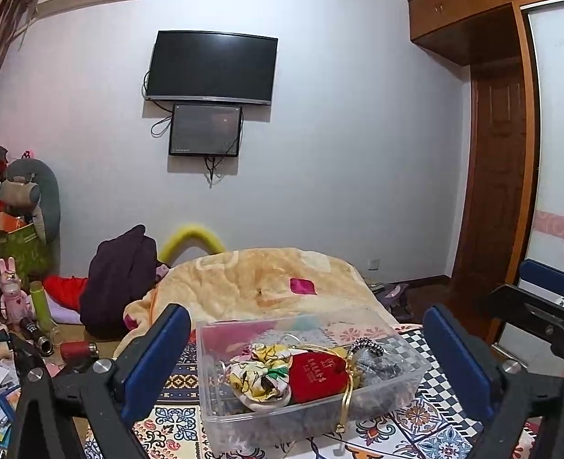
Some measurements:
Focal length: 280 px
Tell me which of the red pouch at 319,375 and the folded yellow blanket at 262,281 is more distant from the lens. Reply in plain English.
Of the red pouch at 319,375 and the folded yellow blanket at 262,281, the more remote from the camera is the folded yellow blanket.
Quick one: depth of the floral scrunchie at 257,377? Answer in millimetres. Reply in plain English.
From where the picture was taken, the floral scrunchie at 257,377 is about 222mm away.
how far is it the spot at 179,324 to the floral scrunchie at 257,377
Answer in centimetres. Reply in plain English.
The 3D distance between the spot at 179,324 and the floral scrunchie at 257,377 comes to 14.8cm.
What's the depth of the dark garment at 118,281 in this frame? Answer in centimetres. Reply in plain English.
The dark garment at 118,281 appears at a camera distance of 77.3cm.
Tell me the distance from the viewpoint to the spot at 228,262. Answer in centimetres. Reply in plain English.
Relative to the camera, the spot at 228,262 sits at a depth of 92.7cm.
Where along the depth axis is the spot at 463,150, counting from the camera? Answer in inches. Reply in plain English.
Measured from the camera, the spot at 463,150 is 79.9in away.
